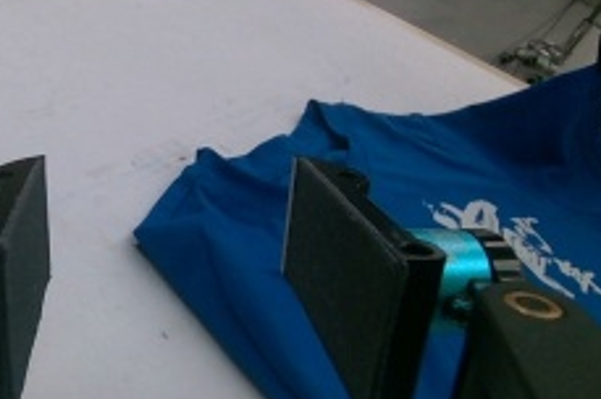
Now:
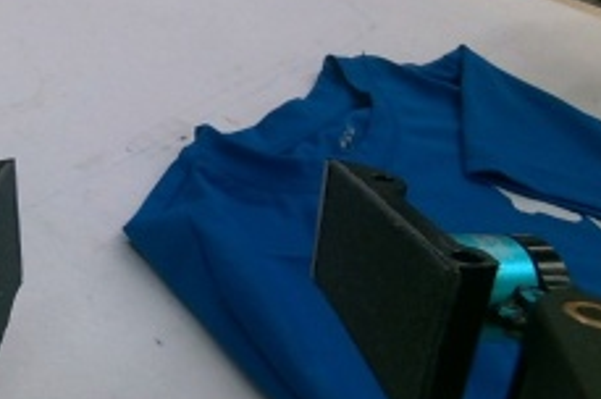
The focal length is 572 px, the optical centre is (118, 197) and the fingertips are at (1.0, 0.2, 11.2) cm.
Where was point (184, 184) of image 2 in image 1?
[187, 198]
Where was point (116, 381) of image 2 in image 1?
[128, 366]
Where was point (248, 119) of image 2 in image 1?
[239, 148]
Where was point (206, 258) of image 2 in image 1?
[211, 263]
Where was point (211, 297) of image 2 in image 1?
[213, 298]
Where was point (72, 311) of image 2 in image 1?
[87, 301]
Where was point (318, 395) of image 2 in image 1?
[306, 386]
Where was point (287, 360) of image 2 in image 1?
[280, 355]
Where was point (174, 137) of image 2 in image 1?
[174, 157]
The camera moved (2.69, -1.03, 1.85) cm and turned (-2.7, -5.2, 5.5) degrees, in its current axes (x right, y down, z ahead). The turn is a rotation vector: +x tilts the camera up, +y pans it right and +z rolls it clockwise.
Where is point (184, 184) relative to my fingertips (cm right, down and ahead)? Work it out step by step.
Same point in image 1: (187, 198)
Lens distortion: small
Without the rotation = (187, 198) rotated by (2.7, 5.2, -5.5) degrees = (239, 162)
Parallax in x = 239 − 184 = 55 px
Pixels from centre = 239 − 118 = 121 px
Depth = (focal length × move right − pixels from centre × move ahead) / parallax = (572 × 2.69 − 121 × 1.85) / 55 = (1538.68 − 223.85) / 55 = 1314.83 / 55 = 23.9 cm
Right of the camera = (x − centre x) × depth / focal length = (184 − 118) × 23.9 / 572 = 2.8 cm
Down from the camera = (y − centre y) × depth / focal length = (184 − 197) × 23.9 / 572 = -0.5 cm
From the fingertips = (right, down, depth) − fingertips = (2.8, -0.5, 23.9) − (1.0, 0.2, 11.2) = (1.8, -0.7, 12.7) cm
Between the fingers? no
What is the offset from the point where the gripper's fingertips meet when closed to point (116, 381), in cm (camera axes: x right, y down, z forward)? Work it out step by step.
Same point in image 1: (128, 366)
Lens distortion: small
Without the rotation = (128, 366) rotated by (2.7, 5.2, -5.5) degrees = (194, 334)
Parallax in x = 194 − 116 = 78 px
Pixels from centre = 194 − 118 = 76 px
Depth = (focal length × move right − pixels from centre × move ahead) / parallax = (572 × 2.69 − 76 × 1.85) / 78 = (1538.68 − 140.6) / 78 = 1398.08 / 78 = 17.9 cm
Right of the camera = (x − centre x) × depth / focal length = (116 − 118) × 17.9 / 572 = -0.1 cm
Down from the camera = (y − centre y) × depth / focal length = (381 − 197) × 17.9 / 572 = 5.8 cm
From the fingertips = (right, down, depth) − fingertips = (-0.1, 5.8, 17.9) − (1.0, 0.2, 11.2) = (-1.1, 5.6, 6.7) cm
Between the fingers? no
